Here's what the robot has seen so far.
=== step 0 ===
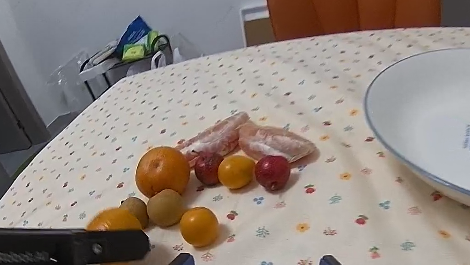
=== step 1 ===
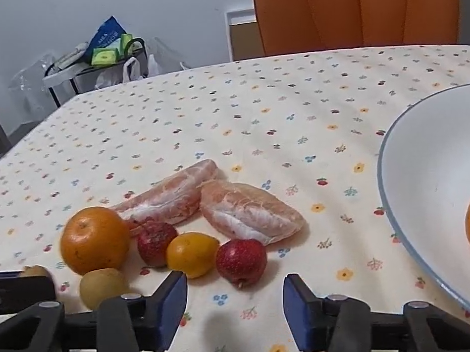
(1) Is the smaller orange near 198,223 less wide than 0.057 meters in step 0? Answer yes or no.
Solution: Yes.
